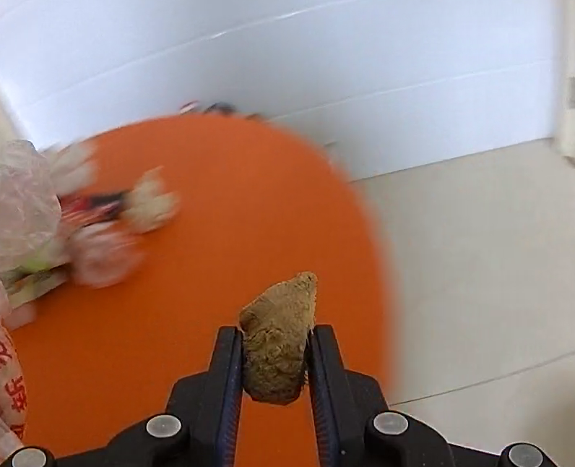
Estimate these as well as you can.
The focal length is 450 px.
<question>Estimate, in the real 3D scene, the distance from the surface at 258,67 to the surface at 446,59.
(A) 118 millimeters
(B) 540 millimeters
(C) 1153 millimeters
(D) 253 millimeters</question>
<answer>B</answer>
<question>what's the real distance the surface at 193,405 to the surface at 93,158
(A) 439 millimeters
(B) 219 millimeters</question>
<answer>A</answer>
<question>What is the depth value of the surface at 399,213?
(A) 1271 millimeters
(B) 748 millimeters</question>
<answer>A</answer>
<question>Can you tell how far the surface at 524,371 is from the camera?
(A) 380 millimeters
(B) 829 millimeters
(C) 1809 millimeters
(D) 174 millimeters</question>
<answer>B</answer>
